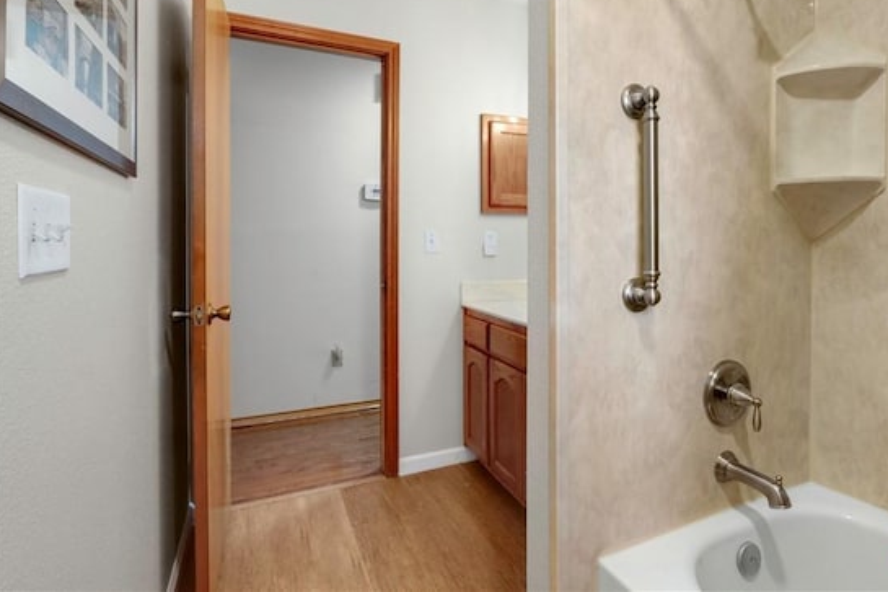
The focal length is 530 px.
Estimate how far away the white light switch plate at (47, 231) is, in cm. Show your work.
Opposite edges: (44, 188), (44, 275)
True size ≈ 12.8 cm
Apparent size = 275 - 188 = 87 px
Depth = focal length × true size / apparent size = 530 × 12.8 / 87 = 78.0 cm
